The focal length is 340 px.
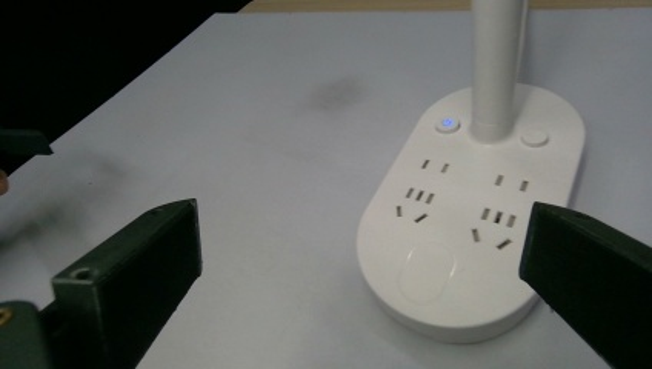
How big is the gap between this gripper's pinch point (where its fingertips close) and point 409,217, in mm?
89

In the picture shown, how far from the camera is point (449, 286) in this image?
0.526 ft

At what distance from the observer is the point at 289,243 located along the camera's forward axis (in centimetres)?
24.7

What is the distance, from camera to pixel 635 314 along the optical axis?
63 mm

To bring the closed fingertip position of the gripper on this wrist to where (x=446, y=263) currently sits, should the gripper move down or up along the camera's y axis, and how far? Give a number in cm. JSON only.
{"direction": "down", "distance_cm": 3.3}

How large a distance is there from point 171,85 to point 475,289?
49.4cm

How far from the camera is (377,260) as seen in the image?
182 mm

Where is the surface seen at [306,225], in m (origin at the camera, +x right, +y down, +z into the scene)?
(-0.014, 0.031, 0.251)

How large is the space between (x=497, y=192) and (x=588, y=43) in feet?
0.597

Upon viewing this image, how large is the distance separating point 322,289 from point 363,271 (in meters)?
0.046

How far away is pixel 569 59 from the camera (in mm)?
260

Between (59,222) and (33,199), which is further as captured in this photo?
(33,199)

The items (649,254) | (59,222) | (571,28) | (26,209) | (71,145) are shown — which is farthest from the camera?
(71,145)

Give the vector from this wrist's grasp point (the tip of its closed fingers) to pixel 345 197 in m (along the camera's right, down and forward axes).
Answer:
(0.006, 0.004, 0.142)

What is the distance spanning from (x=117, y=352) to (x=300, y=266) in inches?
6.87

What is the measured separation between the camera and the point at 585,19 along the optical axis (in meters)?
0.280

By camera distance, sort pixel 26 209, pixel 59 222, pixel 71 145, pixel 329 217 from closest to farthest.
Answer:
pixel 329 217 < pixel 59 222 < pixel 26 209 < pixel 71 145

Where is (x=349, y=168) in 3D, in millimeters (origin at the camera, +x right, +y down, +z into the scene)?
(20, -13, 271)

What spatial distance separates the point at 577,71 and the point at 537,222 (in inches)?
9.25

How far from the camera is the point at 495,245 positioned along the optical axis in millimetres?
164

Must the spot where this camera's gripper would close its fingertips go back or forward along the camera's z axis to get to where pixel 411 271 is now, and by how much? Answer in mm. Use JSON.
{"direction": "forward", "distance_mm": 59}

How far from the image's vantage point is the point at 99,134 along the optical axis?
1.570 feet

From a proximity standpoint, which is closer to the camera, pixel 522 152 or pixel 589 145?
pixel 522 152

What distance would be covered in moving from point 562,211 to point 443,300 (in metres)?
0.090

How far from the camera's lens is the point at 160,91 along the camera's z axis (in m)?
0.497

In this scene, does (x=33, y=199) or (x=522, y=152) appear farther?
(x=33, y=199)

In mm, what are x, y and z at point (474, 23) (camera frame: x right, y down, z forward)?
(70, -76, 157)
